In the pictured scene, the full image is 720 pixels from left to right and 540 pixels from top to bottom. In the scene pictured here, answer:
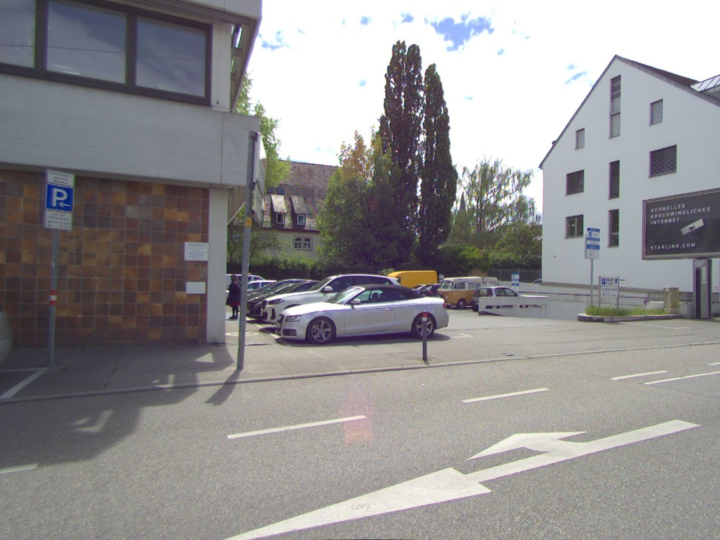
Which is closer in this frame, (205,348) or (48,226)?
(48,226)

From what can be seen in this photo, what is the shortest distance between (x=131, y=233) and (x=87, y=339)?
225cm

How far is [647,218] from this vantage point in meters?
20.9

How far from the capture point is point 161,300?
32.0ft

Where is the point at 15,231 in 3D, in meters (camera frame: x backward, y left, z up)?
(-8.80, 6.68, 0.71)

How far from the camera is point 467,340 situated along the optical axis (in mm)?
10713

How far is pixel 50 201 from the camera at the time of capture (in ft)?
25.5

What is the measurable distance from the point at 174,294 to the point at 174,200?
1980mm

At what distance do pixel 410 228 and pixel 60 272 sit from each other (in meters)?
42.1

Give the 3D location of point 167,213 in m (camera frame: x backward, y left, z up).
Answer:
(-9.82, 4.19, 1.18)

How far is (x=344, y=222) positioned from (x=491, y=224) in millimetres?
38060

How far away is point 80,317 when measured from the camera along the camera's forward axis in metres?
9.23

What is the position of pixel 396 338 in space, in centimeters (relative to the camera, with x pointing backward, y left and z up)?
(-1089, -90, -162)

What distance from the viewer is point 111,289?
9.40 m

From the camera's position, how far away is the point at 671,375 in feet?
22.6

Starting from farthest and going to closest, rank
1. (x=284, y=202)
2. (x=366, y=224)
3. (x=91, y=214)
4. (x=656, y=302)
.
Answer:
(x=284, y=202), (x=366, y=224), (x=656, y=302), (x=91, y=214)

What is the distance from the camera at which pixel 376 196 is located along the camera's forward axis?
42.4 metres

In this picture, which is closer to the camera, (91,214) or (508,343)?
(91,214)

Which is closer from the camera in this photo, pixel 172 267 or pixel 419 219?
pixel 172 267

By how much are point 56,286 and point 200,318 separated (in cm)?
279

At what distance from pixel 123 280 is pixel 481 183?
61575 mm

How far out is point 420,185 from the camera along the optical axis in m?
51.5

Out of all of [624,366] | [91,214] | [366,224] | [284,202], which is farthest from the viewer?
[284,202]
